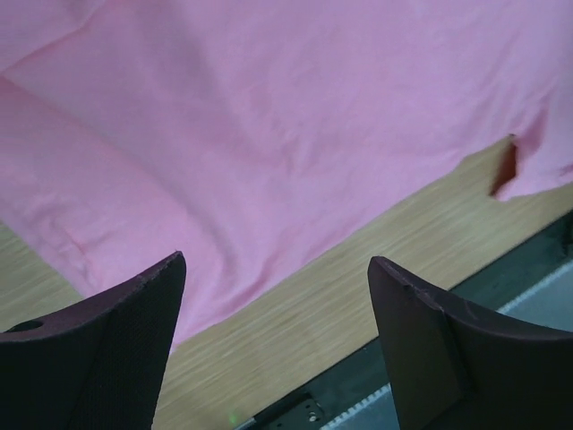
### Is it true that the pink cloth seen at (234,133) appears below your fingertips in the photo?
no

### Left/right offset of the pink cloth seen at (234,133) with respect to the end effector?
1.3 inches left

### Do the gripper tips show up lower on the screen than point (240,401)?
no

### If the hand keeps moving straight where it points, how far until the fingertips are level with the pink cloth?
around 4.5 inches

